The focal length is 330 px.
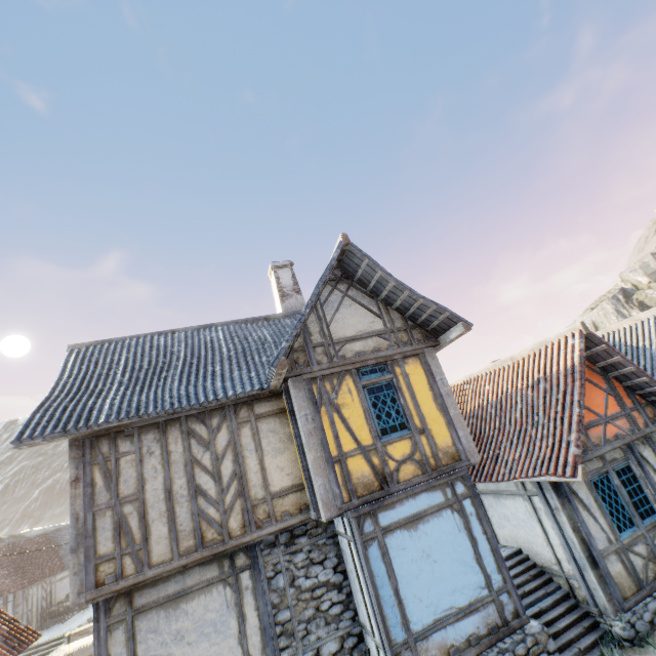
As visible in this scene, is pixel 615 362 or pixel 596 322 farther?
pixel 596 322

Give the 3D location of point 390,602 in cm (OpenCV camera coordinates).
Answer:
(117, 519, 620)

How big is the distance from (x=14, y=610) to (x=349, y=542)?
2857 centimetres

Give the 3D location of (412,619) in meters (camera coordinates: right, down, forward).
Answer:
(1.59, 5.49, 6.17)

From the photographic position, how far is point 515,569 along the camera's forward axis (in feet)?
27.5

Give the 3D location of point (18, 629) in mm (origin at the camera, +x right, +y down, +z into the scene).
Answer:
(-7950, 7765, 8438)

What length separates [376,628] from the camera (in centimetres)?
614

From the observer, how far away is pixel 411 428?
25.7 feet

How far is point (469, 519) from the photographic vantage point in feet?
23.6

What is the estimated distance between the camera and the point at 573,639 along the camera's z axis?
6.87 m

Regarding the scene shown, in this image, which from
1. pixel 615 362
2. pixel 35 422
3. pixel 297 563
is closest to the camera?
pixel 35 422

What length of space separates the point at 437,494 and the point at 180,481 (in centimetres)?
558

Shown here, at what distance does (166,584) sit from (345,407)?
5134 millimetres

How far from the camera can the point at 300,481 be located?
7590 mm

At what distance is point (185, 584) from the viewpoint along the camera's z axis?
6.79 metres

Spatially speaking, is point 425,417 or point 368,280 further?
point 368,280

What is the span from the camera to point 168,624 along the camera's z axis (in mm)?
6477

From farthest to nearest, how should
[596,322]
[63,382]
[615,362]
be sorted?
[596,322], [615,362], [63,382]

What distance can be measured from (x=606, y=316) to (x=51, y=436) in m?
53.5

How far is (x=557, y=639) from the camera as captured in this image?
22.7 ft

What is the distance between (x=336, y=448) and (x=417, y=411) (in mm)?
2239

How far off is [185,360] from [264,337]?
2.34 m
